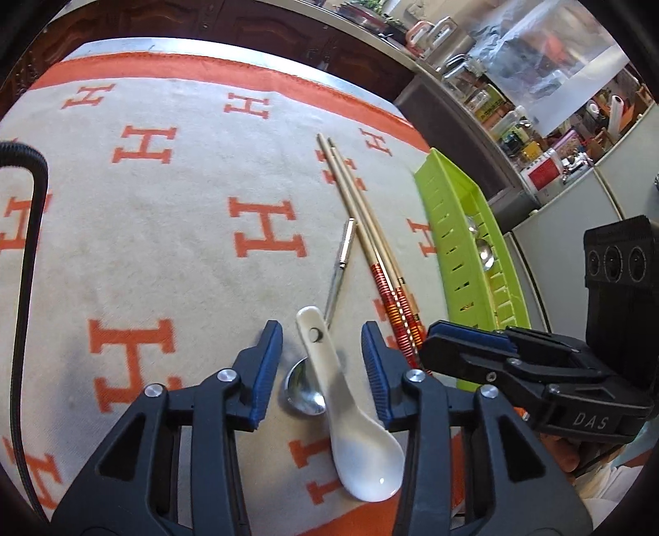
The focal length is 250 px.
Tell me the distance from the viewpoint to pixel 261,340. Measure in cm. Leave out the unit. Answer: 10.3
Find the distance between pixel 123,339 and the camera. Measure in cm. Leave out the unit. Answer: 8.6
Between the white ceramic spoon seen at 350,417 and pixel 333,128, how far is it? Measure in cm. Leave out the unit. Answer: 28.0
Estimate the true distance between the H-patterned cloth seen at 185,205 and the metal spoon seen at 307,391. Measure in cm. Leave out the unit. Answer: 12.7
